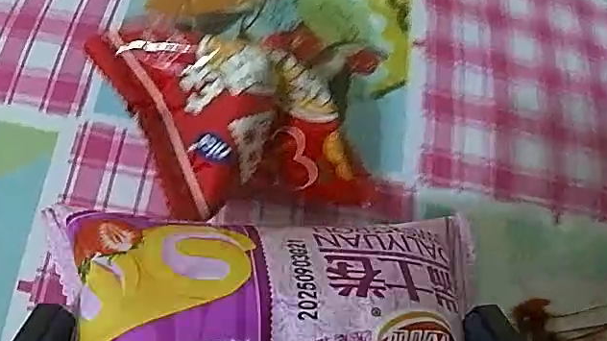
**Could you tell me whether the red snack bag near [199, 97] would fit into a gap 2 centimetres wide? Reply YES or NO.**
NO

